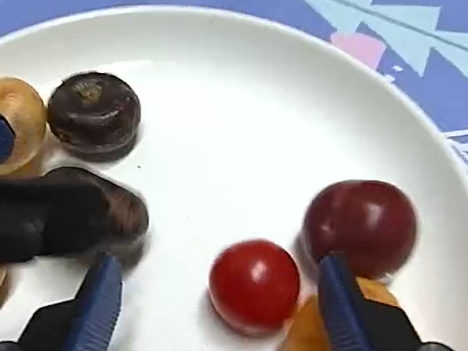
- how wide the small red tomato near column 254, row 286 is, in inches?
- 1.1 inches.
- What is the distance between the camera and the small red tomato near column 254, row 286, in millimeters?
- 140 millimeters.
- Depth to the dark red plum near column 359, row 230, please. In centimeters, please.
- 14.4 centimeters.
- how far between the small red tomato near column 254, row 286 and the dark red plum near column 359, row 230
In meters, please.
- 0.037 meters.
